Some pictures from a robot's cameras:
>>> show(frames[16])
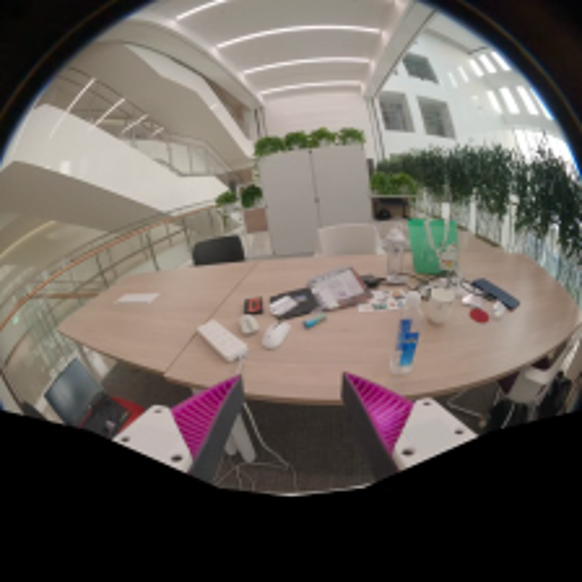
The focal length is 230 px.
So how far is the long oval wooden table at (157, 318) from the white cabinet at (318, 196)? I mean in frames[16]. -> Approx. 2.755 m
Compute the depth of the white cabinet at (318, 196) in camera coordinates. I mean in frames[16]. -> Approx. 3.036 m
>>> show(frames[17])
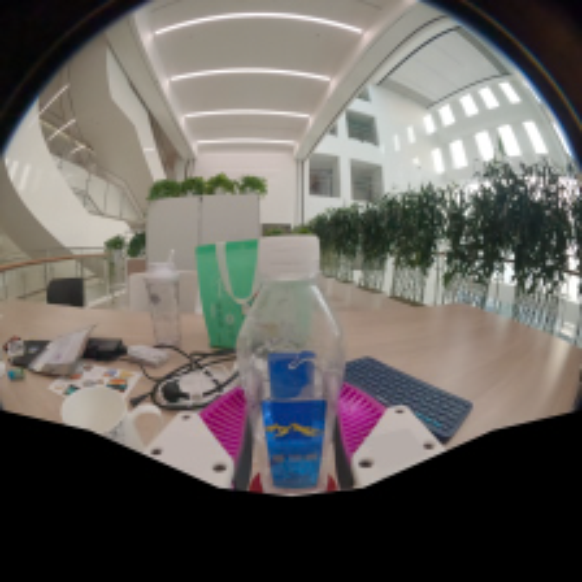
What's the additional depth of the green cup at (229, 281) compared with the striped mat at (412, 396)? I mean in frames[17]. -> Approx. 0.205 m
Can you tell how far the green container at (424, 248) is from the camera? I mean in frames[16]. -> Approx. 0.931 m
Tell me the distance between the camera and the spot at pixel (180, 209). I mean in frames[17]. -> Approx. 2.514 m
